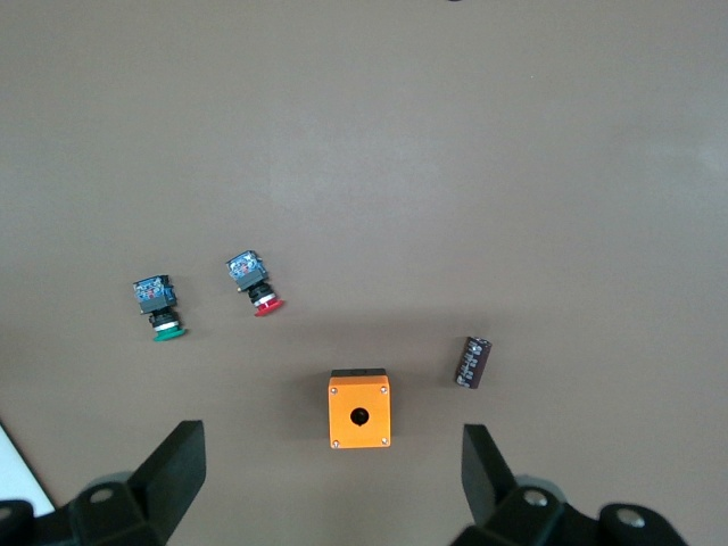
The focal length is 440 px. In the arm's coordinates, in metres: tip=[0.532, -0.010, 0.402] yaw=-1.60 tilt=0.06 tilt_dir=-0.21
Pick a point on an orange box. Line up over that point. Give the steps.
Orange box: at (360, 393)
Going straight down, the gripper lands at: (352, 303)
Offset right in the picture ~ 0.009 m
Offset up in the picture ~ -0.098 m
Picture right, in the arm's axes = (cos(yaw), sin(yaw)) = (cos(-1.60), sin(-1.60)) = (-0.029, -1.000)
Picture up, in the arm's axes = (-sin(yaw), cos(yaw)) = (1.000, -0.029)
Move = offset right * picture right + offset up * picture up = 0.009 * (-0.029, -1.000) + (-0.098) * (1.000, -0.029) = (-0.098, -0.006) m
Goal = tip + move = (0.532, -0.010) + (-0.098, -0.006) = (0.434, -0.016) m
Distance to move = sqrt((-0.098)**2 + (-0.006)**2) = 0.098 m
Lined up already (within 0.02 m)? 0.098 >= 0.02, so no
